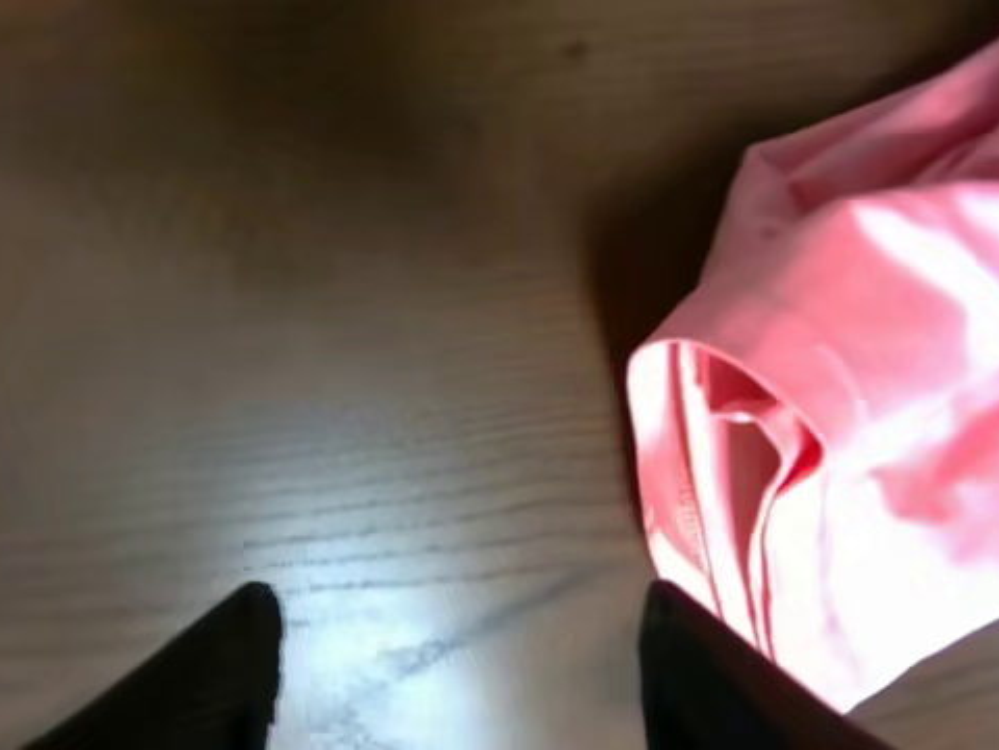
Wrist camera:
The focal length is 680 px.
The gap from the gripper tips to the thin fabric at pixel (871, 376) is around 139mm.
